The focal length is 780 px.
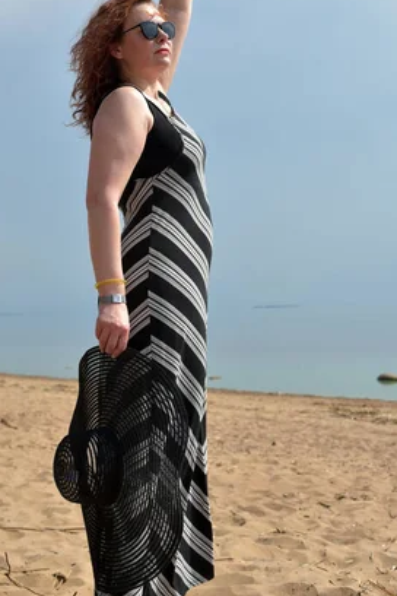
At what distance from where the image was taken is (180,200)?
2.61 meters

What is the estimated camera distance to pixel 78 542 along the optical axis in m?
4.23

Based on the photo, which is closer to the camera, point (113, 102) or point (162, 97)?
point (113, 102)

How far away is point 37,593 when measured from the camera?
3430mm

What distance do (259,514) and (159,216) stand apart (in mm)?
3111

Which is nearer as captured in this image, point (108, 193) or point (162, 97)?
point (108, 193)

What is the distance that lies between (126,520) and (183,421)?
0.34m

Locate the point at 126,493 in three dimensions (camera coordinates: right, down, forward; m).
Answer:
(-0.22, 0.58, 2.38)

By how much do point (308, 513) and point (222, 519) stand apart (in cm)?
62

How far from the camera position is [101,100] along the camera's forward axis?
105 inches

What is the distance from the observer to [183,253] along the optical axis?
8.53 ft

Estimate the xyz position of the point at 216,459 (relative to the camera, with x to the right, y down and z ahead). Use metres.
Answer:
(0.17, 1.50, 7.37)

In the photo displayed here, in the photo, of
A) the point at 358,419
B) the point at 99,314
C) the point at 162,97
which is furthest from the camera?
the point at 358,419

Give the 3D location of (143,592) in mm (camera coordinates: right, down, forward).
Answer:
(-176, 943, 2572)

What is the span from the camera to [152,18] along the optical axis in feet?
8.75

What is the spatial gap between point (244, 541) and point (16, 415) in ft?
19.6

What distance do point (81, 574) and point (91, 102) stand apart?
219 cm

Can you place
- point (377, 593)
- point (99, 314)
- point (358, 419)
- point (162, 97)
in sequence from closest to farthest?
point (99, 314)
point (162, 97)
point (377, 593)
point (358, 419)

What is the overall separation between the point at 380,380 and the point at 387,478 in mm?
16500

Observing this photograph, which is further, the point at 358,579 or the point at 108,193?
the point at 358,579

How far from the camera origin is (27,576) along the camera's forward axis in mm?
3630

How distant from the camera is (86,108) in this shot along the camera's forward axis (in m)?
2.73

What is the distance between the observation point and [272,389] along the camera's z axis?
20.2m
